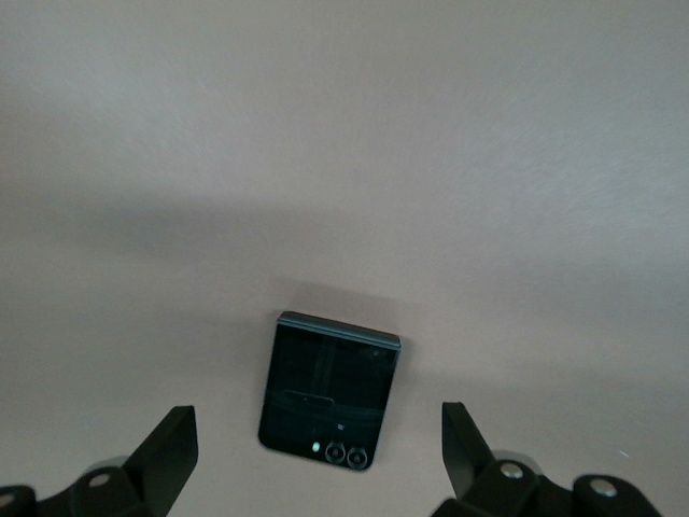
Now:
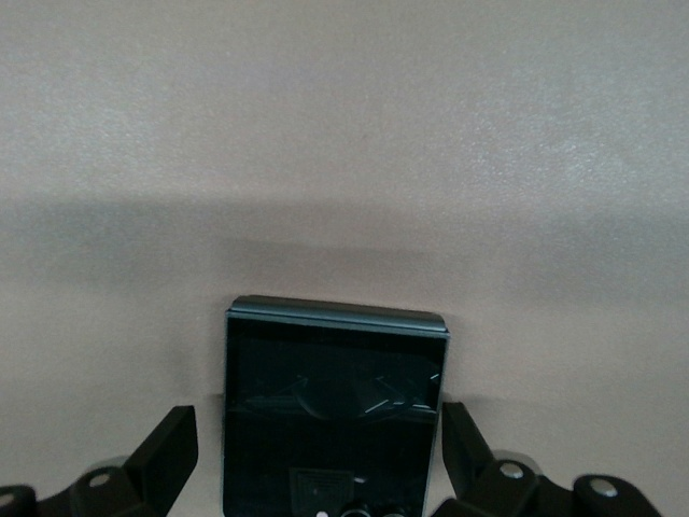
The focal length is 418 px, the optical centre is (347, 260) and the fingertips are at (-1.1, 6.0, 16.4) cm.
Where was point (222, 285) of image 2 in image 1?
[272, 303]
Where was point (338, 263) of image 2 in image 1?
[342, 298]
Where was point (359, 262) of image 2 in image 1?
[353, 299]
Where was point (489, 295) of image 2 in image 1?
[427, 327]
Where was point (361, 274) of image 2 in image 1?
[354, 306]
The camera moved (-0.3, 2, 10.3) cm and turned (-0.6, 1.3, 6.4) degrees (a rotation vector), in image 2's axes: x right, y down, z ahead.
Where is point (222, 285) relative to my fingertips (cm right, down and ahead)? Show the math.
In image 1: (272, 303)
Lens distortion: small
Without the rotation = (272, 303) rotated by (0.6, -1.3, -6.4) degrees = (267, 307)
Parallax in x = 267 − 222 = 45 px
Pixels from centre = 267 − 347 = -80 px
Depth = (focal length × move right − pixels from centre × move ahead) / parallax = (418 × (-0.3) − (-80) × 10.3) / 45 = (-125.4 − (-824)) / 45 = 698.6 / 45 = 15.5 cm
Right of the camera = (x − centre x) × depth / focal length = (222 − 347) × 15.5 / 418 = -4.6 cm
Down from the camera = (y − centre y) × depth / focal length = (285 − 260) × 15.5 / 418 = 0.9 cm
Offset = (right, down, depth) − fingertips = (-4.6, 0.9, 15.5) − (-1.1, 6.0, 16.4) = (-3.5, -5.1, -0.9) cm
Between the fingers? no
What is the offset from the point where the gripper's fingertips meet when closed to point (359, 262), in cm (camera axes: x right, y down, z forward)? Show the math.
In image 1: (353, 299)
Lens distortion: small
Without the rotation = (353, 299) rotated by (0.6, -1.3, -6.4) degrees = (348, 294)
Parallax in y = 294 − 262 = 32 px
Pixels from centre = 294 − 260 = 34 px
Depth = (focal length × move down − pixels from centre × move ahead) / parallax = (418 × 2 − 34 × 10.3) / 32 = (836 − 350.2) / 32 = 485.8 / 32 = 15.2 cm
Right of the camera = (x − centre x) × depth / focal length = (359 − 347) × 15.2 / 418 = 0.4 cm
Down from the camera = (y − centre y) × depth / focal length = (262 − 260) × 15.2 / 418 = 0.1 cm
Offset = (right, down, depth) − fingertips = (0.4, 0.1, 15.2) − (-1.1, 6.0, 16.4) = (1.5, -5.9, -1.2) cm
Between the fingers? no
